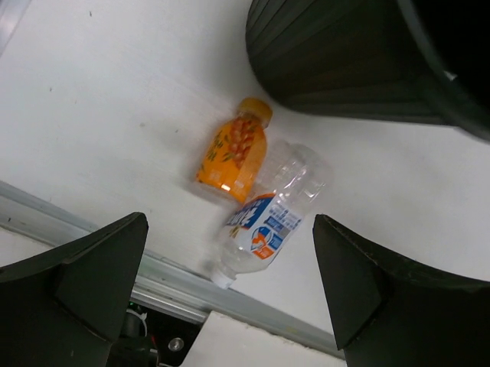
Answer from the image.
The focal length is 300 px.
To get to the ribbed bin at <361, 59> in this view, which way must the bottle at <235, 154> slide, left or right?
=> Right
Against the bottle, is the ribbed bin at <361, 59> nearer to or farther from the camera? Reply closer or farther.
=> Closer
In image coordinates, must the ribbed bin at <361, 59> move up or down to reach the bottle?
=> Down
